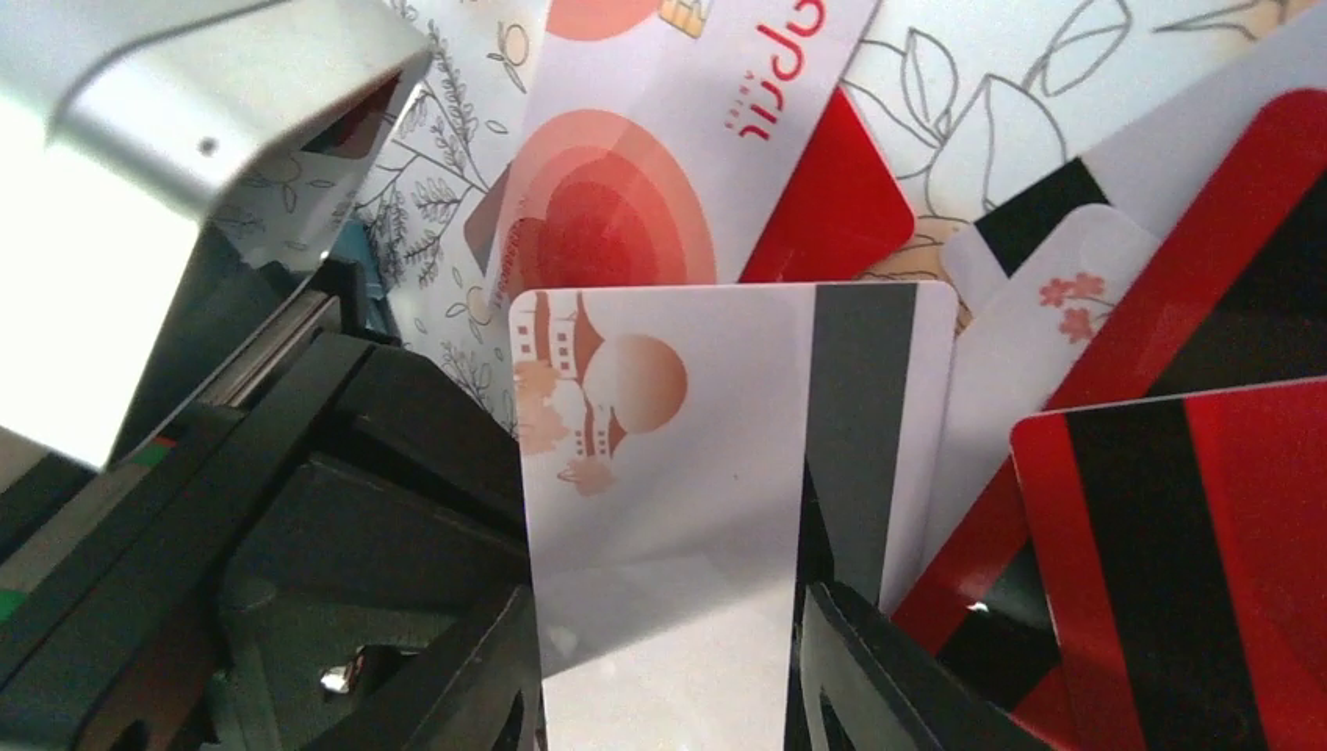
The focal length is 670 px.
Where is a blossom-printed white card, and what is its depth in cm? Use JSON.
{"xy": [1021, 344], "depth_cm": 8.0}
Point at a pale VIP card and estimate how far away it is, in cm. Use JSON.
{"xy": [706, 395], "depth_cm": 8.3}
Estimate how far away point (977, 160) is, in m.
0.08
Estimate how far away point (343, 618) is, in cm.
8.6
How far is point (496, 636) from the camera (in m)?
0.08
